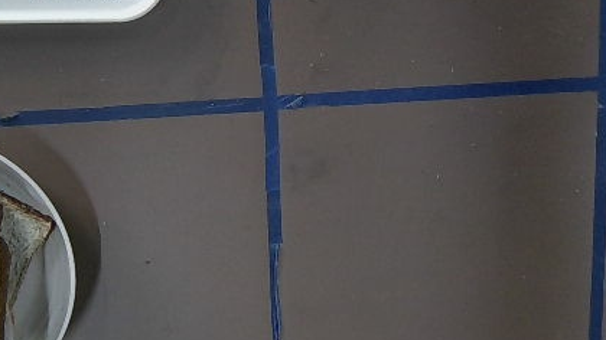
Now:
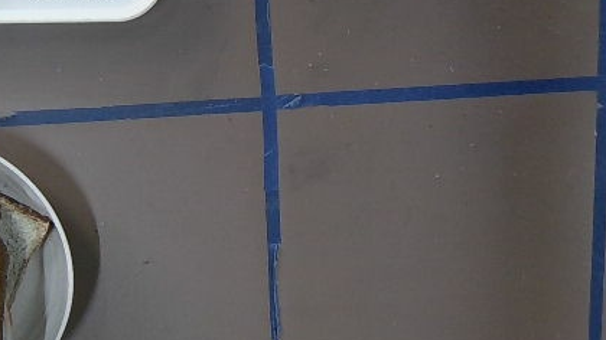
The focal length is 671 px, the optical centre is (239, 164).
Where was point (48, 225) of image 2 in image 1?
[50, 225]
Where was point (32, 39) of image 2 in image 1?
[34, 39]
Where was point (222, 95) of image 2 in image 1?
[224, 95]
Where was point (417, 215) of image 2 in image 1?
[418, 215]
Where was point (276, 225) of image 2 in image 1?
[277, 225]
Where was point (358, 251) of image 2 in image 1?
[359, 251]
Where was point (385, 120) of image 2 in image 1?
[387, 120]
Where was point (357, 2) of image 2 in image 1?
[358, 2]
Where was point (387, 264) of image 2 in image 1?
[388, 264]
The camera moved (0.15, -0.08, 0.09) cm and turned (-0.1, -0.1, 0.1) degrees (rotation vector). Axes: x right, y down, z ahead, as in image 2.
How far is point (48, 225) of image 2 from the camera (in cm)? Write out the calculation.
Match in image 1: (50, 225)
Lens distortion: small
Without the rotation = (50, 225) rotated by (0.1, 0.1, -0.1) degrees = (51, 224)
Parallax in x = 51 - 48 = 3 px, too small to triangulate
Estimated depth ~ 45.0 cm
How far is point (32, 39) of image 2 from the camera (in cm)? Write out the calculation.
Match in image 1: (34, 39)
Lens distortion: small
Without the rotation = (34, 39) rotated by (0.1, 0.1, -0.1) degrees = (35, 38)
Parallax in x = 35 - 32 = 3 px, too small to triangulate
Estimated depth ~ 45.3 cm
